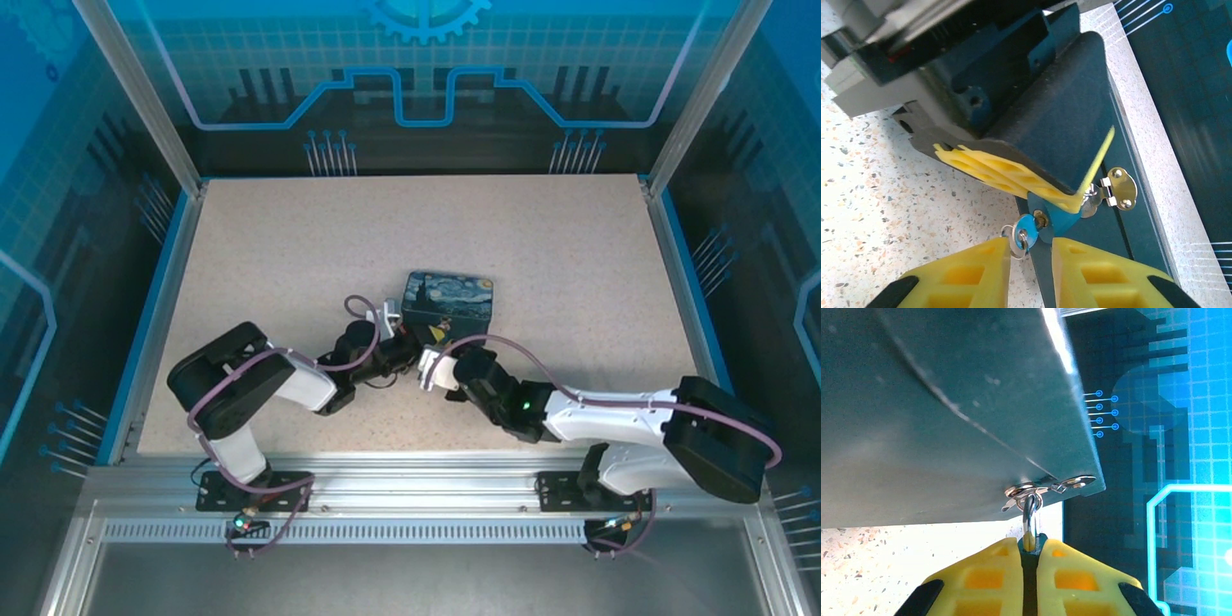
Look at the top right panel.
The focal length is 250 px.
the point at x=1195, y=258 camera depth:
460 mm.
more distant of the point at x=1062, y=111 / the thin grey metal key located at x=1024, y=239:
The thin grey metal key located at x=1024, y=239.
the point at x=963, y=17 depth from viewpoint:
59 mm.
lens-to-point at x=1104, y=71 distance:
90 mm.
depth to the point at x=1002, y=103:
67 mm.
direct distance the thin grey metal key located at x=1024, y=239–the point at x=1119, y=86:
408 mm.
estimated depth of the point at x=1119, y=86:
440 mm.
